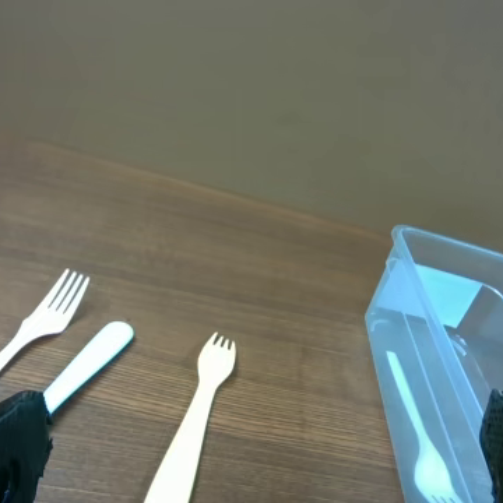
> what's the side-to-side gap from the fingers to the white fork near column 48, row 320
Use m.
left 0.159m
